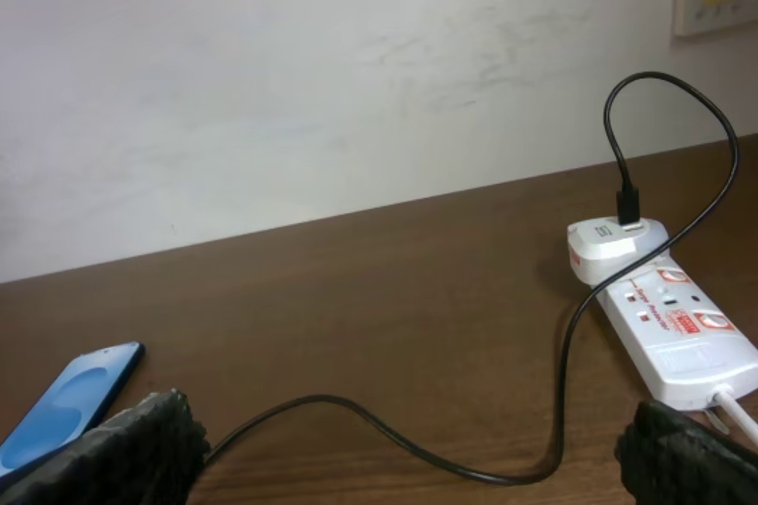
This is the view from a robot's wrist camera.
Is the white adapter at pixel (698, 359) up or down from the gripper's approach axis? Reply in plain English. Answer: In the gripper's frame, the vertical direction toward the white adapter at pixel (698, 359) is down.
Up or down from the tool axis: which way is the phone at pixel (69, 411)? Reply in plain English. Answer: For pointing at the phone at pixel (69, 411), the required vertical shift in the gripper's frame is down.
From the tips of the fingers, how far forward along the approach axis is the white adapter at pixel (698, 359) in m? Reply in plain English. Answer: The forward distance from the fingertips along the tool axis to the white adapter at pixel (698, 359) is 0.149 metres.
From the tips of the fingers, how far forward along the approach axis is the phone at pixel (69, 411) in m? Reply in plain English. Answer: The forward distance from the fingertips along the tool axis to the phone at pixel (69, 411) is 0.211 metres.
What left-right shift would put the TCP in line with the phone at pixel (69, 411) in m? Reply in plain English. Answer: Compared with the fingertips, the phone at pixel (69, 411) sits off to the side by 0.288 metres left.
